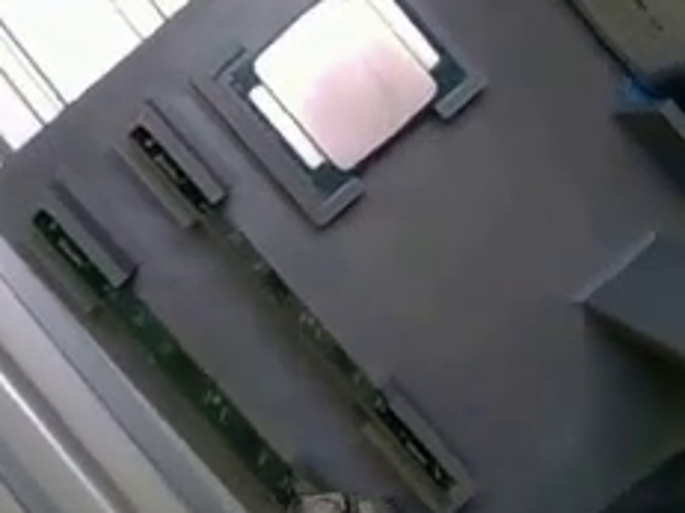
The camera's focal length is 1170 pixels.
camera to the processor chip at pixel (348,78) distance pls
approx. 13.0 in
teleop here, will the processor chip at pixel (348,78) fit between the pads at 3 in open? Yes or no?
yes
